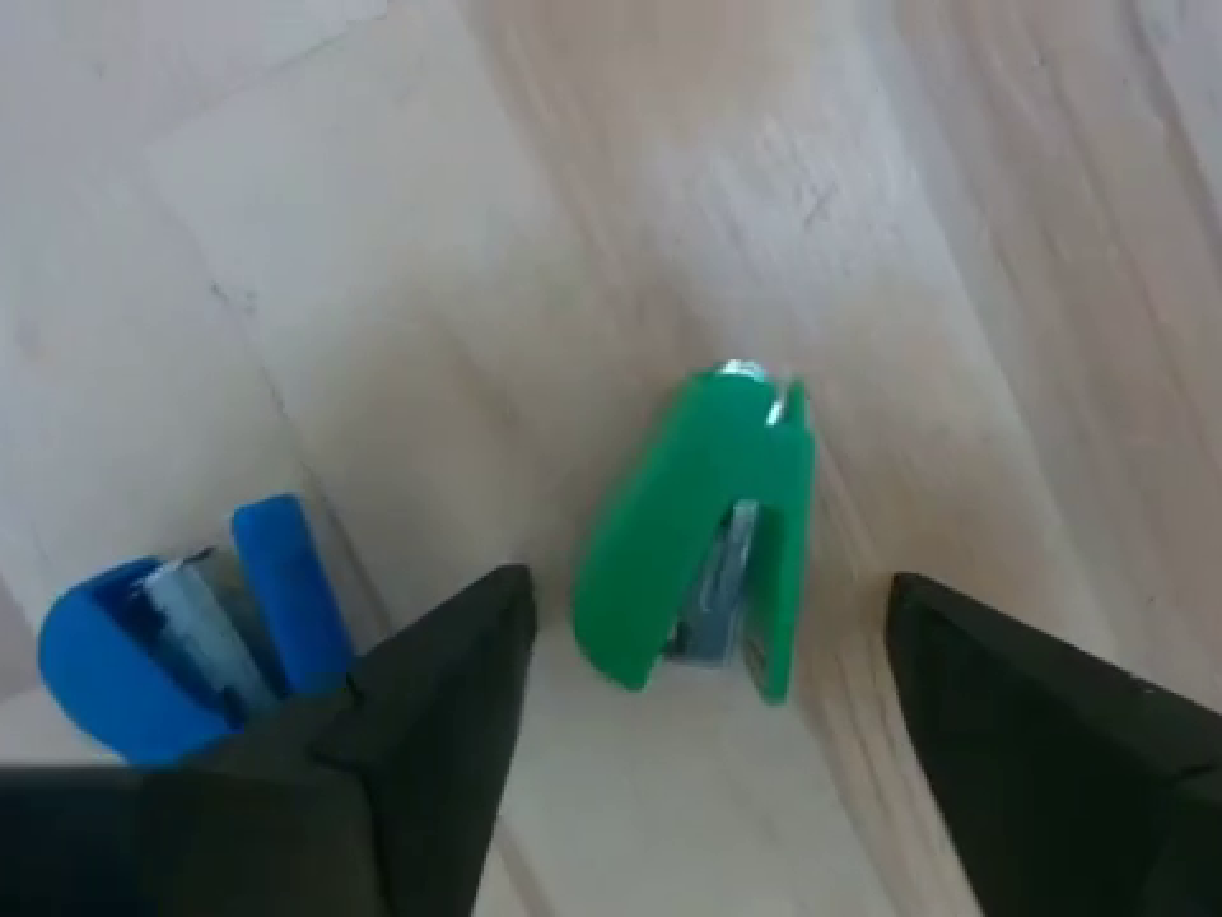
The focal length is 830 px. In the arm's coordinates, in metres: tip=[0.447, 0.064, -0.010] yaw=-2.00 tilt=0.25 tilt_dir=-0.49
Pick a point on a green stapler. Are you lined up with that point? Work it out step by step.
Green stapler: pixel (703, 533)
Spot straight below the gripper: (718, 605)
Gap right in the image ≈ -0.004 m
Gap up in the image ≈ 0.014 m
Image right, in the arm's axes = (cos(yaw), sin(yaw)) = (cos(-2.00), sin(-2.00)) = (-0.416, -0.909)
Image up, in the arm's axes = (-sin(yaw), cos(yaw)) = (0.909, -0.416)
Move = gap right * image right + gap up * image up = -0.004 * (-0.416, -0.909) + 0.014 * (0.909, -0.416) = (0.014, -0.002) m
New position = tip + move = (0.447, 0.064) + (0.014, -0.002) = (0.461, 0.062) m
Length of the move = sqrt(0.014^2 + (-0.002)^2) = 0.014 m
Lined up (within 0.02 m)? 0.014 < 0.02, so yes
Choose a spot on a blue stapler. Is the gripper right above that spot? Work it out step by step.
Blue stapler: pixel (187, 632)
Spot straight below the gripper: (718, 605)
Gap right in the image ≈ -0.061 m
Gap up in the image ≈ 0.002 m
Image right, in the arm's axes = (cos(yaw), sin(yaw)) = (cos(-2.00), sin(-2.00)) = (-0.416, -0.909)
Image up, in the arm's axes = (-sin(yaw), cos(yaw)) = (0.909, -0.416)
Move = gap right * image right + gap up * image up = -0.061 * (-0.416, -0.909) + 0.002 * (0.909, -0.416) = (0.027, 0.055) m
New position = tip + move = (0.447, 0.064) + (0.027, 0.055) = (0.474, 0.119) m
Length of the move = sqrt(0.027^2 + 0.055^2) = 0.061 m
Lined up (within 0.02 m)? 0.061 >= 0.02, so no
